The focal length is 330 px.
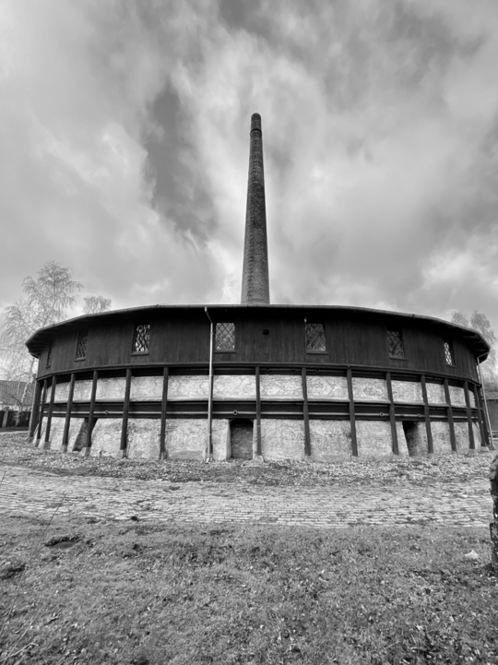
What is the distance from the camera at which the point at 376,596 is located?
3281 millimetres

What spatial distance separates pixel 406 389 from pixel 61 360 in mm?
16614

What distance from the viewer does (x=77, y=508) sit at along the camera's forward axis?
639cm

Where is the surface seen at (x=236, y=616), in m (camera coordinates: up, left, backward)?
(-2.60, 0.11, -3.00)

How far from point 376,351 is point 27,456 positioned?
15527 millimetres

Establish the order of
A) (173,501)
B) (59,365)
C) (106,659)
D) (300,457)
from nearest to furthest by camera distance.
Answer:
(106,659) → (173,501) → (300,457) → (59,365)

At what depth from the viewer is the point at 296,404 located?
41.4 feet

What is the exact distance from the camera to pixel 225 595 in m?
3.33

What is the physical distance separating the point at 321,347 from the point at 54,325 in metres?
12.6

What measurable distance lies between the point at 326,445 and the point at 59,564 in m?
9.97

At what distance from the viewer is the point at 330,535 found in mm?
4789

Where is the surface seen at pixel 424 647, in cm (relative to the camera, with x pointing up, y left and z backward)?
(-252, -140, -261)

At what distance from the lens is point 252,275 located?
1969 centimetres

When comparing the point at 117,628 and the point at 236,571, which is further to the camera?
the point at 236,571

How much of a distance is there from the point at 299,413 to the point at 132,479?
6209mm

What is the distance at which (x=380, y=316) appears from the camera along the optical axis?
14148mm

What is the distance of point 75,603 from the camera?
3111mm

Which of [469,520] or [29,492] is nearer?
[469,520]

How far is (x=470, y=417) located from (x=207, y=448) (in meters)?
12.9

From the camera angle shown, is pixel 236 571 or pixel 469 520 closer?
pixel 236 571

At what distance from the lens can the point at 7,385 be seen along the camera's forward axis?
3609 cm

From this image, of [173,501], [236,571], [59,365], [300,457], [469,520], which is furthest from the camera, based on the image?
[59,365]

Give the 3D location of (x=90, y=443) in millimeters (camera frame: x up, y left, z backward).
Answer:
(-4625, 6610, -13688)
